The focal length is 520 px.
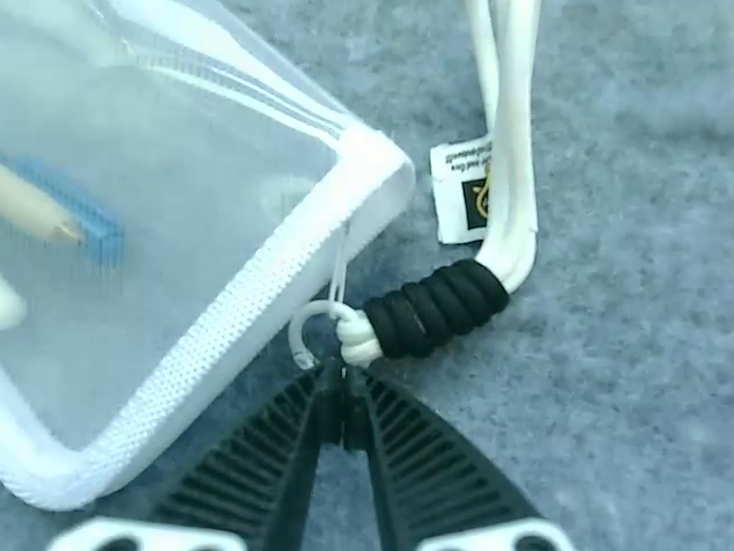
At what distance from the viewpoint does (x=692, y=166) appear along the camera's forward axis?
141 mm

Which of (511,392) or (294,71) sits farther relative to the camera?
(294,71)

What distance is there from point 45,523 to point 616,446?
0.489 feet

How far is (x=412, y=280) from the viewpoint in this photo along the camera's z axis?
141 mm

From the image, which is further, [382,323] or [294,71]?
[294,71]

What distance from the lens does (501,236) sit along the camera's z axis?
0.13 m

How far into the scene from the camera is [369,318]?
0.416ft

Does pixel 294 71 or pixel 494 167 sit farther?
pixel 294 71

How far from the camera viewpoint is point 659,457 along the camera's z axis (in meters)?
0.13

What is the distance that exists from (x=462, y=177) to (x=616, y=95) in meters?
0.05

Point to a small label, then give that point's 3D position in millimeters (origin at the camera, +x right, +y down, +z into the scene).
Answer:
(465,190), at (27, -24, 144)

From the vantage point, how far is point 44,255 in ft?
0.47

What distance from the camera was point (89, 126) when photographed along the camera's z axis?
147 millimetres

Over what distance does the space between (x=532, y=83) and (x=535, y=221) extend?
4.5 centimetres

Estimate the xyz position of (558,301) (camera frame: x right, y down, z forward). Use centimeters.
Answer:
(5.1, 0.7, 13.6)

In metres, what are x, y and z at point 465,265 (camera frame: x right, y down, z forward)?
(0.025, -0.002, 0.129)

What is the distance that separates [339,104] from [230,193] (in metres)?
0.04

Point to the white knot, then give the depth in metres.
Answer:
(358, 338), 0.125 metres

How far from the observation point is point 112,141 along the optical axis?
0.14 m
